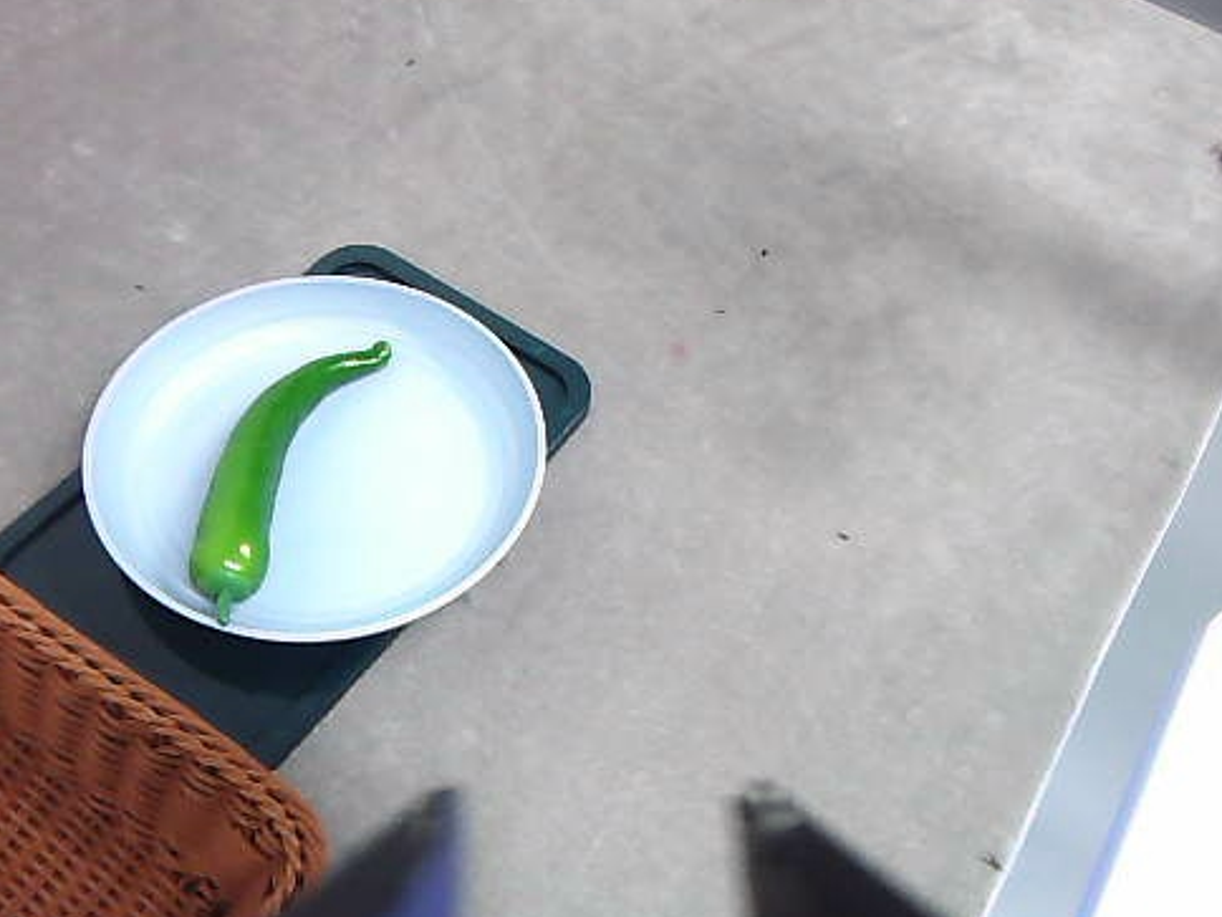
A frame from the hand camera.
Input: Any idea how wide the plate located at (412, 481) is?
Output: Around 7.8 inches
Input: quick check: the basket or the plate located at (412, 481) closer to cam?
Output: The basket
